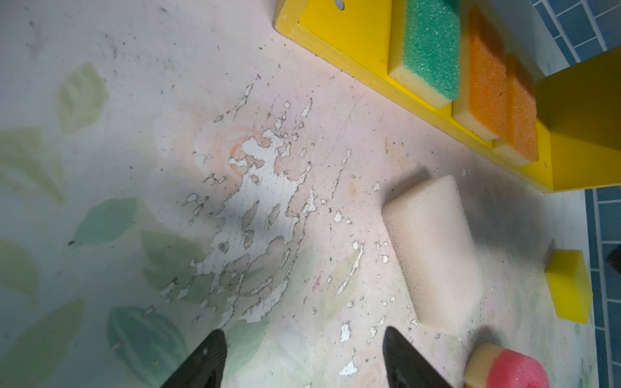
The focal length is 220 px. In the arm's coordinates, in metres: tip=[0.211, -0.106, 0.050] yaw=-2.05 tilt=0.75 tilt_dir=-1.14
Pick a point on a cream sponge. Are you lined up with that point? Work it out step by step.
Cream sponge: pixel (433, 242)
Where the gripper would land, going straight down: (264, 309)
Offset right in the image ≈ 0.127 m
Offset up in the image ≈ 0.036 m
Image right, in the arm's axes = (cos(yaw), sin(yaw)) = (cos(-2.05), sin(-2.05)) = (-0.461, -0.887)
Image up, in the arm's axes = (-sin(yaw), cos(yaw)) = (0.887, -0.461)
Move = offset right × image right + offset up × image up = 0.127 × (-0.461, -0.887) + 0.036 × (0.887, -0.461) = (-0.027, -0.129) m
Goal = tip + move = (0.211, -0.106) + (-0.027, -0.129) = (0.184, -0.235) m
Length of the move = √((-0.027)² + (-0.129)²) = 0.132 m
Lined up (within 0.02 m)? 0.132 ≥ 0.02, so no
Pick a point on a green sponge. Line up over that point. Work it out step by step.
Green sponge: pixel (430, 50)
Where the gripper would land, going straight down: (264, 309)
Offset right in the image ≈ 0.127 m
Offset up in the image ≈ 0.183 m
Image right, in the arm's axes = (cos(yaw), sin(yaw)) = (cos(-2.05), sin(-2.05)) = (-0.461, -0.887)
Image up, in the arm's axes = (-sin(yaw), cos(yaw)) = (0.887, -0.461)
Move = offset right × image right + offset up × image up = 0.127 × (-0.461, -0.887) + 0.183 × (0.887, -0.461) = (0.104, -0.197) m
Goal = tip + move = (0.211, -0.106) + (0.104, -0.197) = (0.315, -0.303) m
Length of the move = √(0.104² + (-0.197)²) = 0.223 m
Lined up to begin with (within 0.02 m)? 0.223 ≥ 0.02, so no
